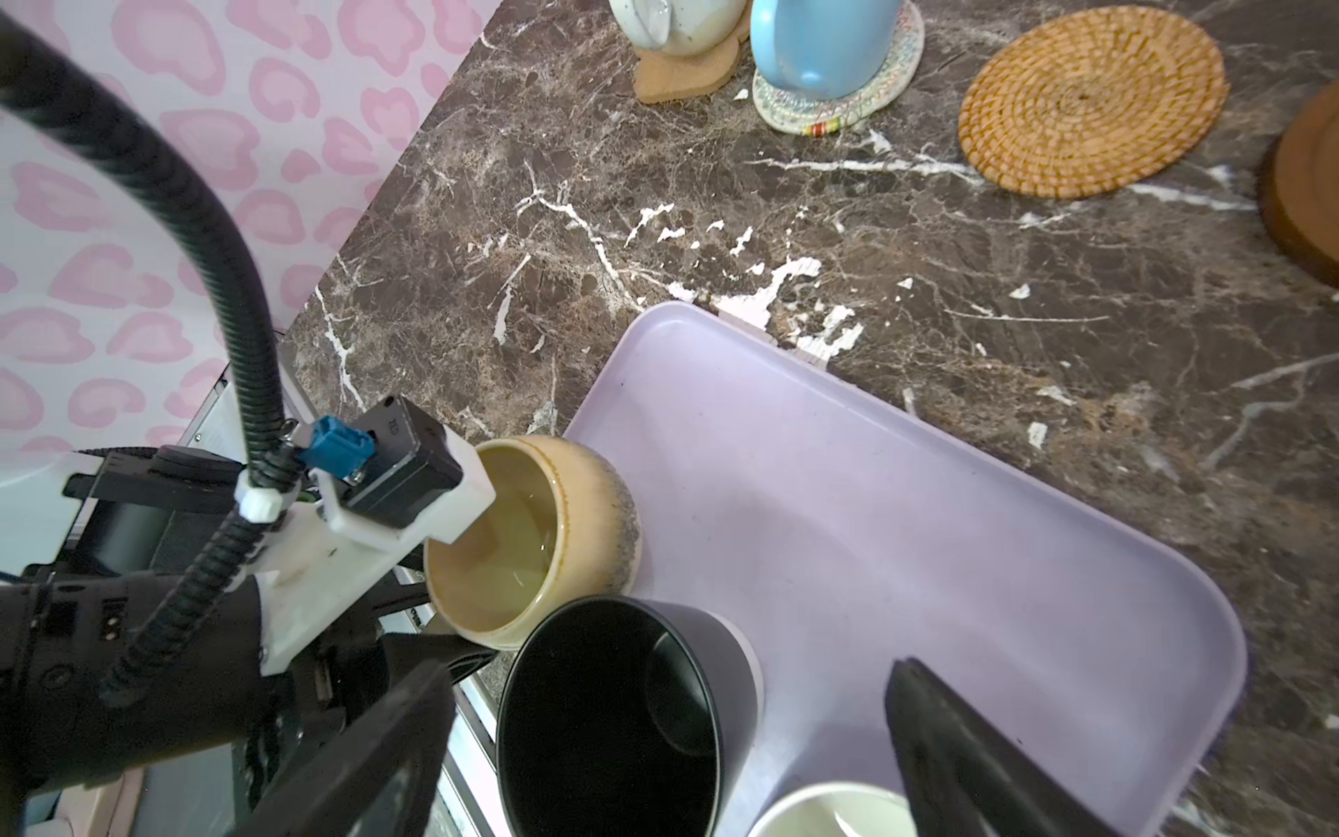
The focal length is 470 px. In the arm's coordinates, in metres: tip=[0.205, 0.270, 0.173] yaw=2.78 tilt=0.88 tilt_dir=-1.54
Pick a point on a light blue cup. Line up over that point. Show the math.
Light blue cup: at (820, 42)
Where the gripper would land: (800, 626)
Offset right in the picture ≈ 0.048 m
Offset up in the picture ≈ 0.282 m
Picture right, in the arm's axes = (cos(yaw), sin(yaw)) = (cos(2.78), sin(2.78)) = (-0.935, 0.354)
Picture up, in the arm's axes = (-sin(yaw), cos(yaw)) = (-0.354, -0.935)
Move = offset right * picture right + offset up * picture up = 0.048 * (-0.935, 0.354) + 0.282 * (-0.354, -0.935) = (-0.145, -0.247) m
Target = tip + move = (0.205, 0.270) + (-0.145, -0.247) = (0.060, 0.023) m
Length of the move = sqrt((-0.145)^2 + (-0.247)^2) = 0.286 m
Lined up to begin with (within 0.02 m)? 0.286 >= 0.02, so no
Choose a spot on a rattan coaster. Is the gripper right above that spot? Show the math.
Rattan coaster: at (1099, 97)
Where the gripper would land: (800, 626)
Offset right in the picture ≈ 0.173 m
Offset up in the picture ≈ 0.237 m
Picture right, in the arm's axes = (cos(yaw), sin(yaw)) = (cos(2.78), sin(2.78)) = (-0.935, 0.354)
Picture up, in the arm's axes = (-sin(yaw), cos(yaw)) = (-0.354, -0.935)
Move = offset right * picture right + offset up * picture up = 0.173 * (-0.935, 0.354) + 0.237 * (-0.354, -0.935) = (-0.246, -0.160) m
Target = tip + move = (0.205, 0.270) + (-0.246, -0.160) = (-0.041, 0.110) m
Length of the move = sqrt((-0.246)^2 + (-0.160)^2) = 0.293 m
Lined up (within 0.02 m)? 0.293 >= 0.02, so no
